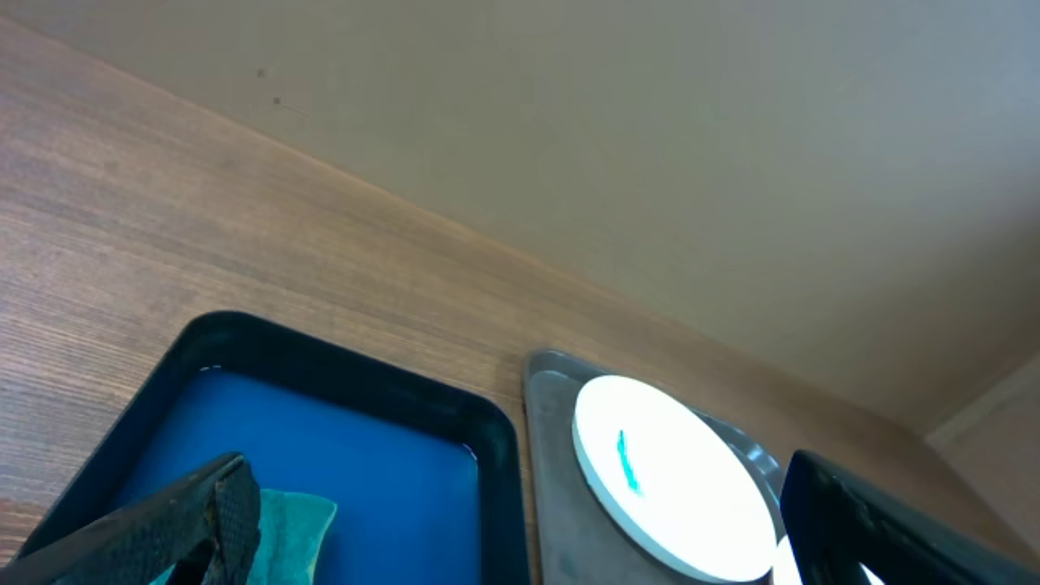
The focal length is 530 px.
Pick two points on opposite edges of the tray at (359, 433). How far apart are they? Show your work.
Actual size ~ 19.3 cm
Opposite edges: (109, 433), (519, 470)
Size in the image = sqrt((519 - 109)**2 + (470 - 433)**2) = 412 px
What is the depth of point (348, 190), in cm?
54.6
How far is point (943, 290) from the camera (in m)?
0.764
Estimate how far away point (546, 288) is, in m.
0.607
